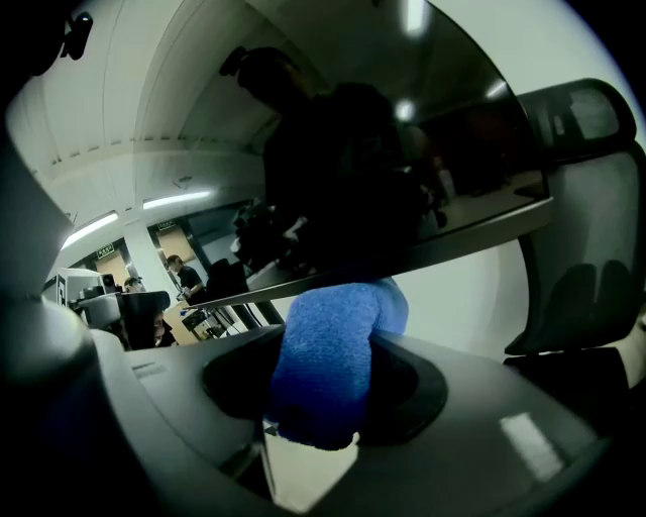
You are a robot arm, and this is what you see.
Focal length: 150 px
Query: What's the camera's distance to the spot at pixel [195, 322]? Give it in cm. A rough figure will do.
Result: 131 centimeters.
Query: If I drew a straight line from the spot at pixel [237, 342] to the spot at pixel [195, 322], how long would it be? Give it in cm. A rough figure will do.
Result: 199 centimeters.
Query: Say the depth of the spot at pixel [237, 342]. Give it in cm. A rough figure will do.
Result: 6 centimeters.
